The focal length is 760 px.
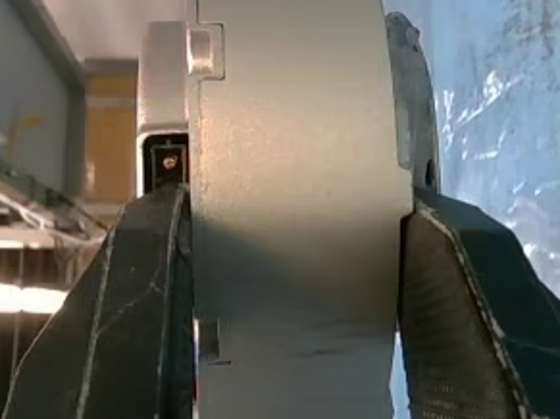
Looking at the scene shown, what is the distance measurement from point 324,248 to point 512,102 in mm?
263

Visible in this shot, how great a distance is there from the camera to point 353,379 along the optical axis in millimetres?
100

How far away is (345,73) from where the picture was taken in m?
0.091

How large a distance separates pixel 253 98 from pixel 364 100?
13mm

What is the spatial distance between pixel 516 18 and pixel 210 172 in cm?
27.2

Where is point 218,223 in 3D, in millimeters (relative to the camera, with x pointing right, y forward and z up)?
(-7, 89, -2)

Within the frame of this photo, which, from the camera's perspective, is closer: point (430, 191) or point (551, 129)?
point (430, 191)

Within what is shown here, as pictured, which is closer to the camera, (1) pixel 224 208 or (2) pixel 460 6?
(1) pixel 224 208

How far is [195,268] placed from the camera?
90mm

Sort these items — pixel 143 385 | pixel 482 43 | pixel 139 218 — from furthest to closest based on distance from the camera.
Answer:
pixel 482 43
pixel 139 218
pixel 143 385

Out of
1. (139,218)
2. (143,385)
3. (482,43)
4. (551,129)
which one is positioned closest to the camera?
(143,385)

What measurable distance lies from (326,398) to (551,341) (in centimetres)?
3.8

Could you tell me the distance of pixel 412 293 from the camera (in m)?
0.089

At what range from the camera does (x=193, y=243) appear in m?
0.089

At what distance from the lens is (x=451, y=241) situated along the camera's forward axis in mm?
79

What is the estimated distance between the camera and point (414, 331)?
8.9 centimetres

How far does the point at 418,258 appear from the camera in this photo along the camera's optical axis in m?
0.088

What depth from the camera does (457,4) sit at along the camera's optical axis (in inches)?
16.65

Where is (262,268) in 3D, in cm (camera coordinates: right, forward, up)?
(-0.2, 9.1, -0.7)

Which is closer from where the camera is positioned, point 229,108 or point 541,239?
point 229,108

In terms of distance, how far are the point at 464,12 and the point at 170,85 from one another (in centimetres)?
33.0

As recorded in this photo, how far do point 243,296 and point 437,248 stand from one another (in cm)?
2.4

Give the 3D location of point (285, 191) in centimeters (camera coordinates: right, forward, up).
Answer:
(0.1, 8.9, 0.2)
